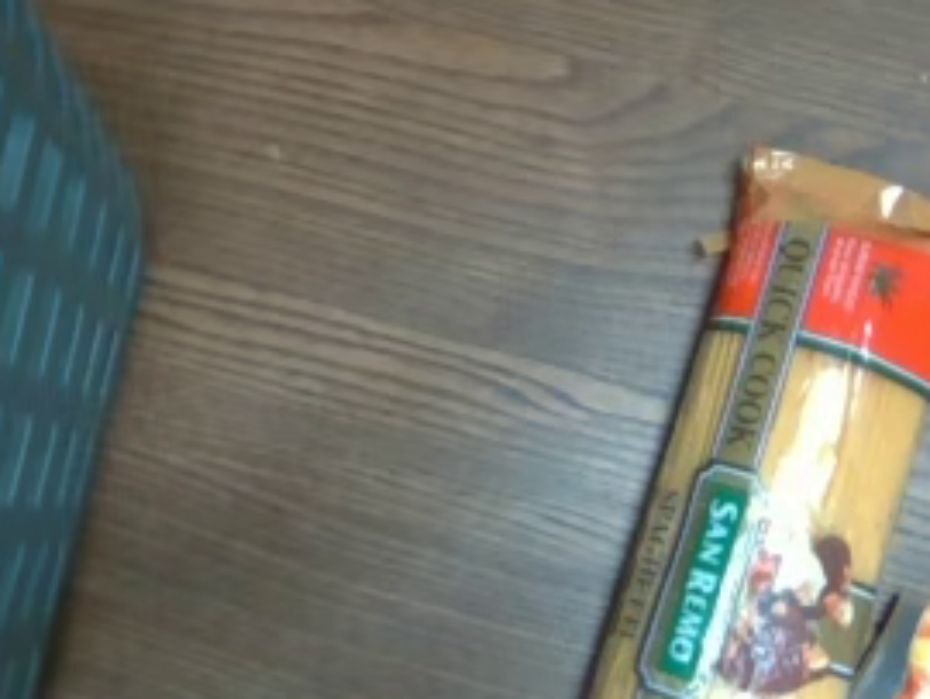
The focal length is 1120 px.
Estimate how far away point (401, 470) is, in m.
0.417
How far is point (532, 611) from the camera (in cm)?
40.9
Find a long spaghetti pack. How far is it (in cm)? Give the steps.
Pixel: (742, 624)
Edges: (631, 551), (871, 624)
Size in the image = √((871 - 631)² + (624 - 551)²) = 251 px
Actual size ≈ 8.5 cm
Distance from the camera = focal length · actual size / size in the image = 1120 · 8.5 / 251 = 37.9 cm
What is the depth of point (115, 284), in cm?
38.5
